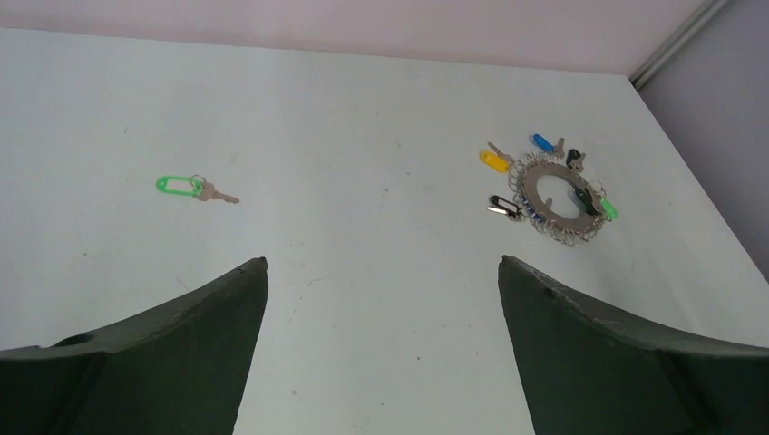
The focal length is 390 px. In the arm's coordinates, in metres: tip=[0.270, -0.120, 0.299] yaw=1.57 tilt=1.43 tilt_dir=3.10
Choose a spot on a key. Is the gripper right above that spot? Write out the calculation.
Key: at (209, 194)
Spot straight below the gripper: (314, 385)
Gap right in the picture ~ -0.144 m
Gap up in the picture ~ 0.207 m
Picture right, in the arm's axes = (cos(yaw), sin(yaw)) = (cos(1.57), sin(1.57)) = (0.001, 1.000)
Picture up, in the arm's axes = (-sin(yaw), cos(yaw)) = (-1.000, 0.001)
Move = gap right * picture right + gap up * picture up = -0.144 * (0.001, 1.000) + 0.207 * (-1.000, 0.001) = (-0.207, -0.144) m
New position = tip + move = (0.270, -0.120) + (-0.207, -0.144) = (0.063, -0.264) m
Length of the move = sqrt((-0.207)**2 + (-0.144)**2) = 0.252 m
Lined up (within 0.02 m)? 0.252 >= 0.02, so no
